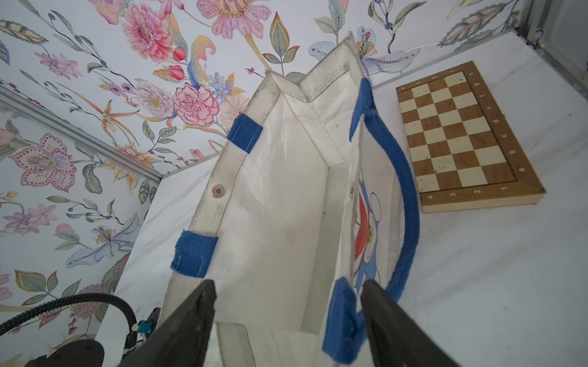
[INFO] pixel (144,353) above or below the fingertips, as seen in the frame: below
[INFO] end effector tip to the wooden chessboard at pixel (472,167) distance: 32 centimeters
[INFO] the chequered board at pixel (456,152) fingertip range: 33 centimeters
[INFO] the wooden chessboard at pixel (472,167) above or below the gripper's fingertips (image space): above
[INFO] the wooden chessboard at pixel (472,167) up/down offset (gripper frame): down by 3 centimeters
